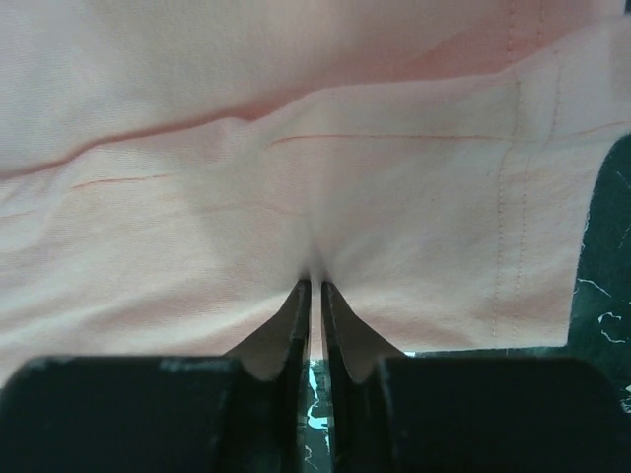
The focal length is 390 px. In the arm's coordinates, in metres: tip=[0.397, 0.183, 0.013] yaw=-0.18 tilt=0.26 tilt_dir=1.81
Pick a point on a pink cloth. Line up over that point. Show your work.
Pink cloth: at (202, 152)
Spot straight below the gripper: (314, 290)
Gap right in the image ≈ -0.033 m
Gap up in the image ≈ 0.057 m
Image right, in the arm's axes = (cos(yaw), sin(yaw)) = (cos(-0.18), sin(-0.18)) = (0.984, -0.179)
Image up, in the arm's axes = (-sin(yaw), cos(yaw)) = (0.179, 0.984)
Move = gap right · image right + gap up · image up = -0.033 · (0.984, -0.179) + 0.057 · (0.179, 0.984) = (-0.022, 0.062) m
Target = tip + move = (0.397, 0.183) + (-0.022, 0.062) = (0.375, 0.245) m
Length of the move = √((-0.022)² + 0.062²) = 0.066 m
Already lined up (within 0.02 m)? 0.066 ≥ 0.02, so no
